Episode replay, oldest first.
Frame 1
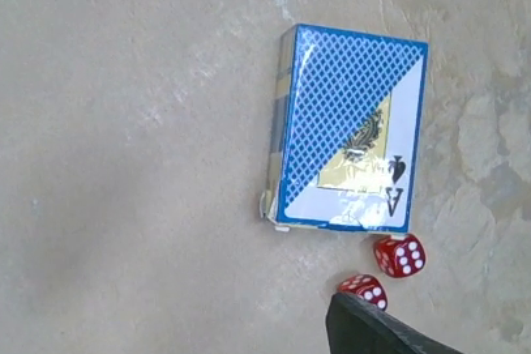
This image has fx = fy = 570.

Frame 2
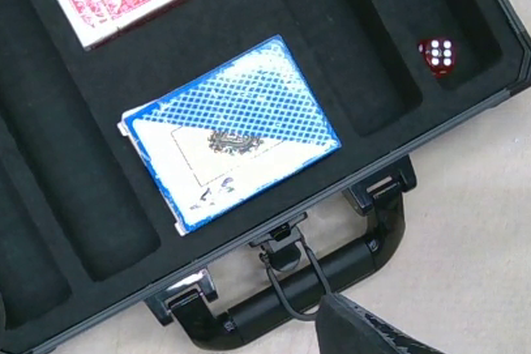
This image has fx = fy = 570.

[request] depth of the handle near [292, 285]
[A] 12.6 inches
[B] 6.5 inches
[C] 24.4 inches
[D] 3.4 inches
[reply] A
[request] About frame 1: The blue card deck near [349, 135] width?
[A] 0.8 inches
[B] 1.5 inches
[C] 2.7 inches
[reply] C
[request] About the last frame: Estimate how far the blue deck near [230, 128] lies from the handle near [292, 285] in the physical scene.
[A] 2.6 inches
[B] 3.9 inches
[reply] B
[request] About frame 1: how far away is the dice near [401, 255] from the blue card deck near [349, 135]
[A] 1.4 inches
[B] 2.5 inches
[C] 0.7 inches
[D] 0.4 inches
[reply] B
